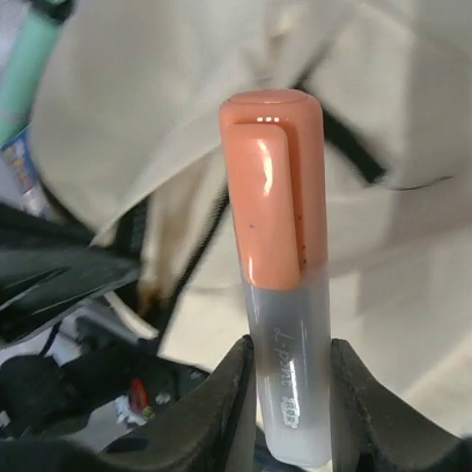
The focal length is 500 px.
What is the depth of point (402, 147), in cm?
22.4
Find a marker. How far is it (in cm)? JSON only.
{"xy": [268, 118], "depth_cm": 10.3}
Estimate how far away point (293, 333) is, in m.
0.14
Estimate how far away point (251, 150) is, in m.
0.11
